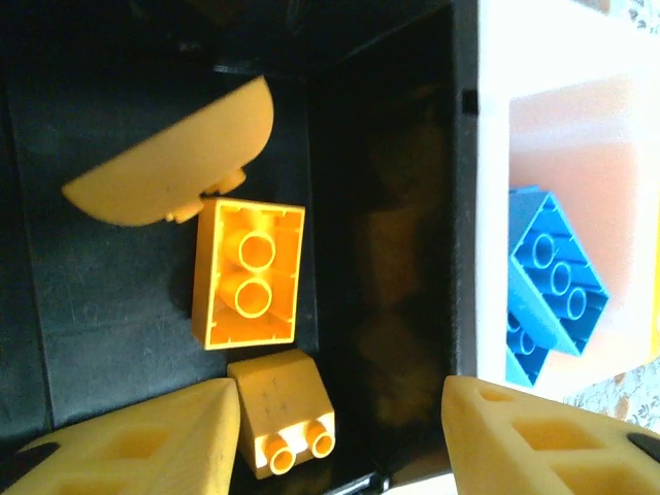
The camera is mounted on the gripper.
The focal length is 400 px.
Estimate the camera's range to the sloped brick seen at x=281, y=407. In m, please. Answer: 0.142 m
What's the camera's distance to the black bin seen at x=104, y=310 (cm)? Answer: 13.2 cm
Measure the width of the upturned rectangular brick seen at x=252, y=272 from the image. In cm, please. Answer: 3.6 cm
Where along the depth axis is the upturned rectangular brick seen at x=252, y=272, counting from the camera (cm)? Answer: 13.8 cm
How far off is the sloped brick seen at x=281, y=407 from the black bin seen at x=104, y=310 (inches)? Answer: 2.7 in
